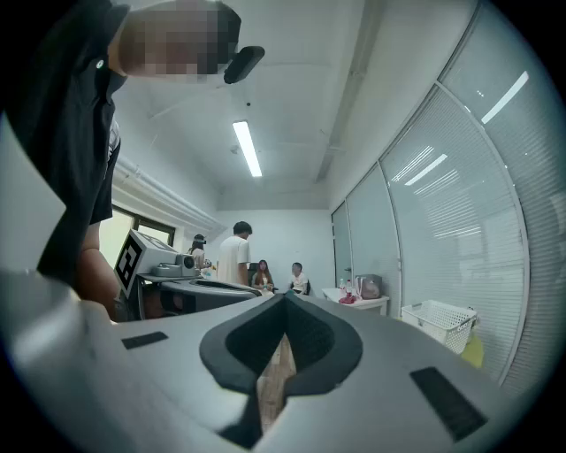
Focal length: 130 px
| closer: the point at column 366, row 141 or the point at column 330, row 193 | the point at column 366, row 141 |
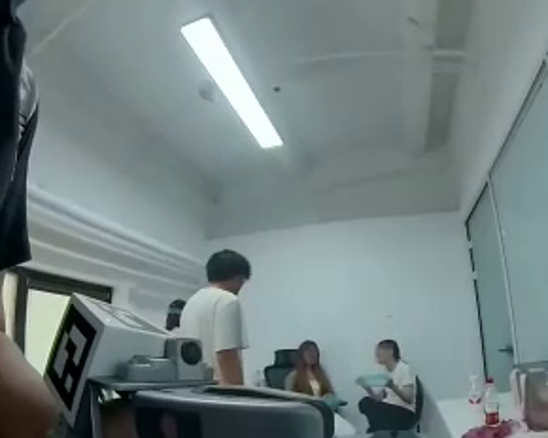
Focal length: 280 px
| closer: the point at column 229, row 327 or the point at column 376, row 65 | the point at column 229, row 327 |
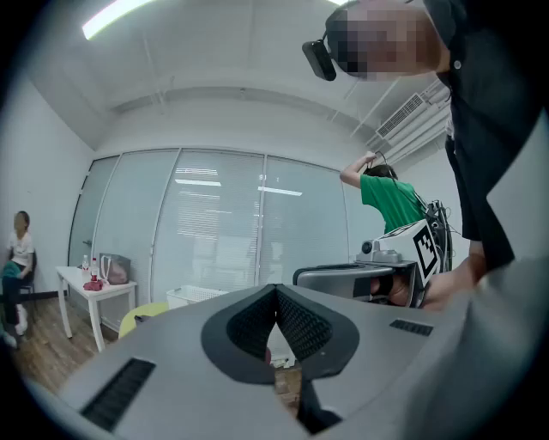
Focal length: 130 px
| closer: the point at column 282, row 110 or the point at column 188, row 223 | the point at column 188, row 223 |
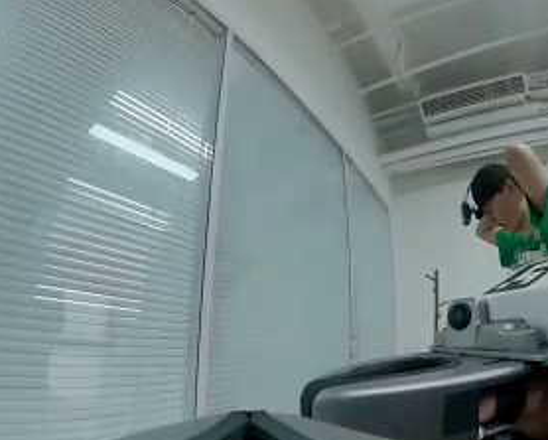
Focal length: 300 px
| closer: the point at column 430, row 326 or the point at column 336, row 245 | the point at column 336, row 245 |
